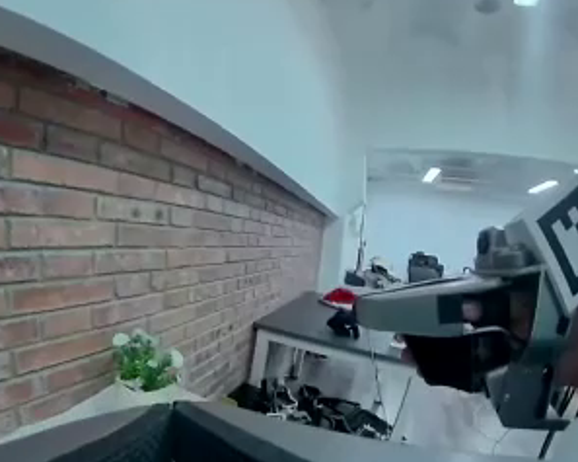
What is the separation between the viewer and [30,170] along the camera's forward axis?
35.4 centimetres

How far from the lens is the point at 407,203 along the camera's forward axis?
5.026m

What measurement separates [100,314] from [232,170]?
72.8cm

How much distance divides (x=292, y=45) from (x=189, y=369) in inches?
56.95

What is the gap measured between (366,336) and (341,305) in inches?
23.13

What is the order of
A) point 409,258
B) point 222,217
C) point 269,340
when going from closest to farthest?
point 222,217 → point 269,340 → point 409,258

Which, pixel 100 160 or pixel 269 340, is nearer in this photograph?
pixel 100 160

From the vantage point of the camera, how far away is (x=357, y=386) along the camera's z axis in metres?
2.554

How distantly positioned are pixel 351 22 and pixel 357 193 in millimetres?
1623

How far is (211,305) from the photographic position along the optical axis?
98.8 centimetres

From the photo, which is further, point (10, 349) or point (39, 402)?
point (39, 402)

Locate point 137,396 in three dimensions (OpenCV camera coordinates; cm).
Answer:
(-28.1, 33.8, 48.0)

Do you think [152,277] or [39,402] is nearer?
[39,402]

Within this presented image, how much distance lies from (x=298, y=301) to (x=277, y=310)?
379 mm

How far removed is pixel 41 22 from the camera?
0.247 m

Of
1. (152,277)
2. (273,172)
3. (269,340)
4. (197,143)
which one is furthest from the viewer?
(269,340)

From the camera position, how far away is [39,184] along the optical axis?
37.4 cm

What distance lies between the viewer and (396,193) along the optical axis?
5068 mm

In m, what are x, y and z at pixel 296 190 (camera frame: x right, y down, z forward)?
(0.044, -0.215, 1.636)

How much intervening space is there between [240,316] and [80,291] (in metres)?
0.853

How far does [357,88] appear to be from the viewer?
3018 mm

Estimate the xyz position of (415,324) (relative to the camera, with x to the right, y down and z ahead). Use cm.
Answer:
(8.8, 6.0, 20.6)

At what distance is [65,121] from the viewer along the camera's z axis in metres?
0.418
